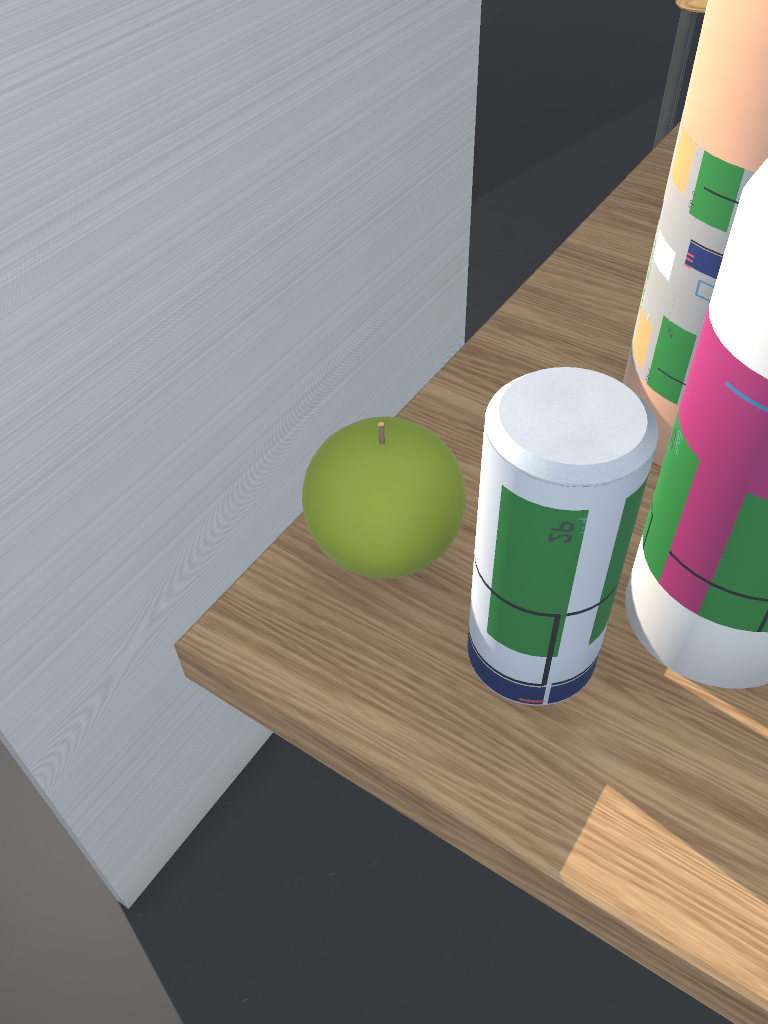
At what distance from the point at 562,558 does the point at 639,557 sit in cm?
9.3

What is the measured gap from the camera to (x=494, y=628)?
32.5 centimetres

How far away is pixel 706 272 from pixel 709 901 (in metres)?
0.241

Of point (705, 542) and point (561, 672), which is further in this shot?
point (561, 672)

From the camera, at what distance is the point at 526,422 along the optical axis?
26.9 cm

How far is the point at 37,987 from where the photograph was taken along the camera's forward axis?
3.333ft

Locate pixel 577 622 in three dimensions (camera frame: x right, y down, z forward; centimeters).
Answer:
(6.8, 3.9, 30.9)

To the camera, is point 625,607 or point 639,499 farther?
point 625,607

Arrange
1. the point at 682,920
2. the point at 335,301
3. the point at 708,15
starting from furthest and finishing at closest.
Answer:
1. the point at 335,301
2. the point at 708,15
3. the point at 682,920

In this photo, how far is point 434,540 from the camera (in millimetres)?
365

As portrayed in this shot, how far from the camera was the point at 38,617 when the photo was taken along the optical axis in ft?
2.380

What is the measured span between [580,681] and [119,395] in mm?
483

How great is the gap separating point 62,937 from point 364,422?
0.945m

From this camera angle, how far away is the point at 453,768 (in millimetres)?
337

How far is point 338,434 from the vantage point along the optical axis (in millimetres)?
376

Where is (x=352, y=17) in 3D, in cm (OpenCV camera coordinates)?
(-2.7, -42.3, 75.5)

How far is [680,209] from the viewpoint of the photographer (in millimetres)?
362
